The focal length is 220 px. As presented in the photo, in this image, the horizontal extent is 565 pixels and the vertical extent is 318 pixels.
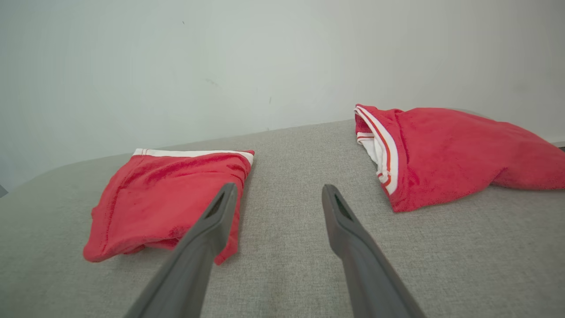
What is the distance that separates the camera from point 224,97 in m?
0.653

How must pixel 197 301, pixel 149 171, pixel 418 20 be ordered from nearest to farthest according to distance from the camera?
1. pixel 197 301
2. pixel 149 171
3. pixel 418 20

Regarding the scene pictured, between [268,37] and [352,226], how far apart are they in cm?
58.9

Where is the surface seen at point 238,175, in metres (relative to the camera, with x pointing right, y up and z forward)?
(-0.047, -0.019, 0.242)

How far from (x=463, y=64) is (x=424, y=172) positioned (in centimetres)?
55.3

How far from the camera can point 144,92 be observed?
26.12 inches

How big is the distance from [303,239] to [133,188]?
0.587ft

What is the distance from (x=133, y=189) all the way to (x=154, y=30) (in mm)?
544

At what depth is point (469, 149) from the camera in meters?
0.217

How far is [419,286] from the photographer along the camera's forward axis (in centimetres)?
14.8

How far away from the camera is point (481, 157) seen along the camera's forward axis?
0.206 metres

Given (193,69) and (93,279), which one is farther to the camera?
(193,69)

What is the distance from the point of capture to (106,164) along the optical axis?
457mm

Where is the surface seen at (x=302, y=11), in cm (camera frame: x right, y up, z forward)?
(5.1, 35.6, 52.1)

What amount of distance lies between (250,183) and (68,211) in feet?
0.930

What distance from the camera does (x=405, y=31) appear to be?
0.524 meters

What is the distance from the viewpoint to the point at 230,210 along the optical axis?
0.093 meters

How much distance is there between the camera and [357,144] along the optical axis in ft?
1.012

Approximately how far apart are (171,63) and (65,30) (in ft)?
1.036

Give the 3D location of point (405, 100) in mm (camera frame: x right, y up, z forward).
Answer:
(358, 166, 616)

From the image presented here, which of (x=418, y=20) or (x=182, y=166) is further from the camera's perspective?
(x=418, y=20)

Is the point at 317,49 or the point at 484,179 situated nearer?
the point at 484,179

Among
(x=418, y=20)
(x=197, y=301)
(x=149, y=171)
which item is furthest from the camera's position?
(x=418, y=20)
